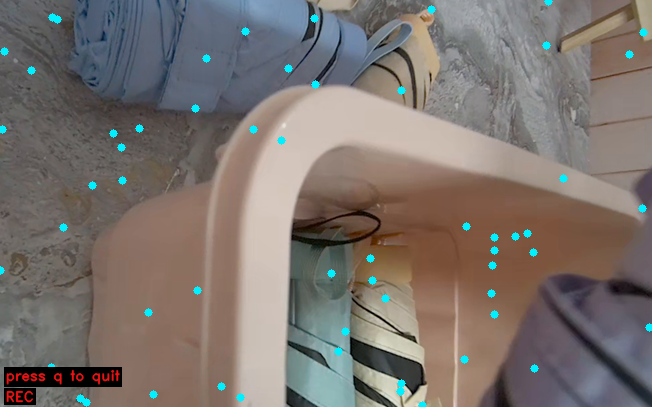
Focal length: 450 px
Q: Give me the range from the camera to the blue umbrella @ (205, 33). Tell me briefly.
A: Somewhere near 182mm.
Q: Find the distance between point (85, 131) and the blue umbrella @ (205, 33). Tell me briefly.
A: About 68mm, straight-line.
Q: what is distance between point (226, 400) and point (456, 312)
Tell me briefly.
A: Around 236mm.
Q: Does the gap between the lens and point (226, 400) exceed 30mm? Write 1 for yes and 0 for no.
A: 1
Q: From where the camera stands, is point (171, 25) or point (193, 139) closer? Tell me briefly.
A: Closer: point (171, 25)
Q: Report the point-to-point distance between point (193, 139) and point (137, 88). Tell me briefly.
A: My estimate is 56mm.
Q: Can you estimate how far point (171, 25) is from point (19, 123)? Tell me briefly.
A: roughly 73mm
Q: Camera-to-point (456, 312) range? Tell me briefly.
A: Its depth is about 287mm.
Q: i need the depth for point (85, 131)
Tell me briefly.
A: About 188mm from the camera.
